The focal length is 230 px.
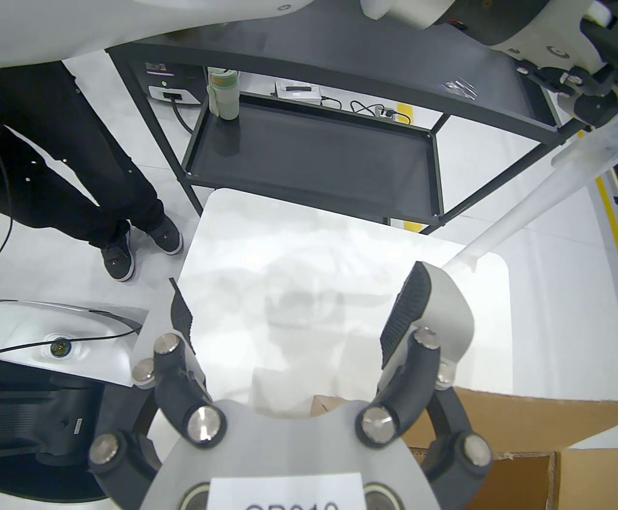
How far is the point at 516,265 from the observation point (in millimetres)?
1170

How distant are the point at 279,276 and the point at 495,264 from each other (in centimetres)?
42.3

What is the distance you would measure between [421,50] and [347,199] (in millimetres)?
377

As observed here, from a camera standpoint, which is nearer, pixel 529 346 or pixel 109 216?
pixel 109 216

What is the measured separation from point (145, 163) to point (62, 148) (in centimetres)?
68.3

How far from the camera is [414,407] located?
6.1 centimetres

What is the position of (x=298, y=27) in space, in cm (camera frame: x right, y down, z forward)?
(-0.2, -42.1, 38.4)

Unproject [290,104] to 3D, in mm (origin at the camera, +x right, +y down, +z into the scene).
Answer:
(-32, -531, 763)

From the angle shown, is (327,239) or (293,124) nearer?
(327,239)

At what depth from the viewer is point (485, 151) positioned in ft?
4.619

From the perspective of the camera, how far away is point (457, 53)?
43.4 centimetres

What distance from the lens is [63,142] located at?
1.653ft

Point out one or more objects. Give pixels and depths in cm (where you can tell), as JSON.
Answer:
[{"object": "long clear plastic bag", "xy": [522, 213]}, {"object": "black metal cart", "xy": [313, 146], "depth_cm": 73.4}, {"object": "box", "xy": [512, 420]}, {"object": "bottle", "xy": [222, 94]}]

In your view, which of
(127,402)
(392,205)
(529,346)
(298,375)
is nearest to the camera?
(127,402)

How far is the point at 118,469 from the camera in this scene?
0.200 feet

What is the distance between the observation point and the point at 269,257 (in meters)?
0.402

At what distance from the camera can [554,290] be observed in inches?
45.37

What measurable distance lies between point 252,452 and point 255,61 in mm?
466
